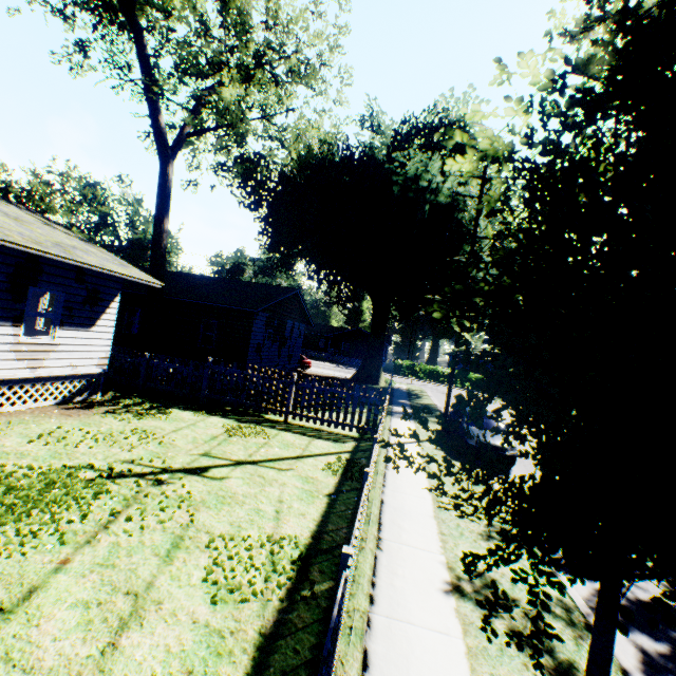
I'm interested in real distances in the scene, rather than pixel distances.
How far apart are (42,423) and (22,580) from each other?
663 cm

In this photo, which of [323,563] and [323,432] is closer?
[323,563]

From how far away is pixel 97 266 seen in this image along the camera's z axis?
999cm

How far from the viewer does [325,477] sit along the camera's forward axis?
340 inches

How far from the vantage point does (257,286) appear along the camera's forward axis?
2289cm

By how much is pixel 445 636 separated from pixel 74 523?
18.5 ft

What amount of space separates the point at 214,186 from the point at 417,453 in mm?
19734

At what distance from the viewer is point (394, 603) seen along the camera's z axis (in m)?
4.59

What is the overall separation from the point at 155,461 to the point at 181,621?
15.8 feet

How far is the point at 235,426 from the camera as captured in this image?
38.7 feet

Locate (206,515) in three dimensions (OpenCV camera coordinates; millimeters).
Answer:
(-2371, 3209, 6094)

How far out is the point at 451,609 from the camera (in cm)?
465

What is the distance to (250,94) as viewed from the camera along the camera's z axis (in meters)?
17.8

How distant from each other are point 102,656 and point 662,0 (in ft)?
24.0

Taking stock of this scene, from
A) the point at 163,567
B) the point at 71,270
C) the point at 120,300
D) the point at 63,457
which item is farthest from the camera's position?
the point at 120,300

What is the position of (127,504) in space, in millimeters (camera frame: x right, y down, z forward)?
(-3770, 2976, 6047)

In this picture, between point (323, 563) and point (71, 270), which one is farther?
point (71, 270)

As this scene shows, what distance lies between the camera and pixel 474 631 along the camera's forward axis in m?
4.34

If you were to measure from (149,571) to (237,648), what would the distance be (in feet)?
5.58

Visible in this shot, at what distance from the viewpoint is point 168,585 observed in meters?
4.39

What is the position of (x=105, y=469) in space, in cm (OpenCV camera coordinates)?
(-495, 279, 718)

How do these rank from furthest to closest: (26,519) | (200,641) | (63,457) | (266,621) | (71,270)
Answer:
1. (71,270)
2. (63,457)
3. (26,519)
4. (266,621)
5. (200,641)

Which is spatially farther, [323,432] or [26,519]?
[323,432]
